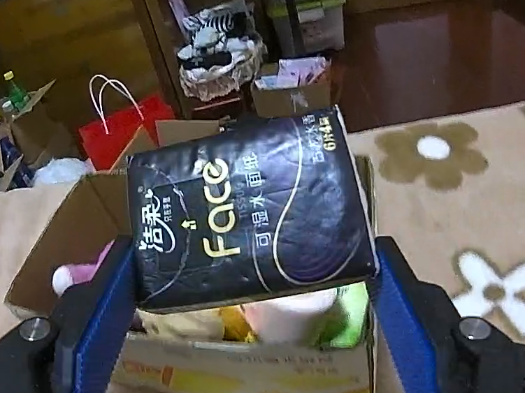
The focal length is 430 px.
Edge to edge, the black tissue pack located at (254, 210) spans 6.0 cm.
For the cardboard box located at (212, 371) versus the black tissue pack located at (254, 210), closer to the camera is the black tissue pack.
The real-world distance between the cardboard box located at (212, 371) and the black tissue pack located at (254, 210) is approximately 16.9 cm.
